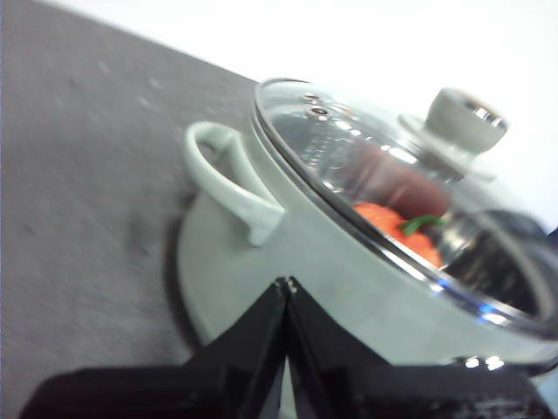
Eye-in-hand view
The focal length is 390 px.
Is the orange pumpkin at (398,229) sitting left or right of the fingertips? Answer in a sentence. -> From the hand's current position, the orange pumpkin at (398,229) is to the right.
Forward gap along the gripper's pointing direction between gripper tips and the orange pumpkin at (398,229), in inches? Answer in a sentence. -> Measured along the approach axis, the fingertips are short of the orange pumpkin at (398,229) by 6.0 inches.
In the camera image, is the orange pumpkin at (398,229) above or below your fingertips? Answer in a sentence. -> The orange pumpkin at (398,229) appears above the fingertips in the camera image.
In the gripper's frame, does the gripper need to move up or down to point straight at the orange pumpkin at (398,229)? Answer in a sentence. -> In the tool frame, the vertical direction toward the orange pumpkin at (398,229) is down.
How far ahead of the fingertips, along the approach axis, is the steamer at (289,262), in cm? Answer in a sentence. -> Along the gripper's pointing direction, the steamer at (289,262) lies ahead of the fingertips by 5.0 centimetres.
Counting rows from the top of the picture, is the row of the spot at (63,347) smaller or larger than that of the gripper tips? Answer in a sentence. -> The row number is larger for the spot at (63,347).
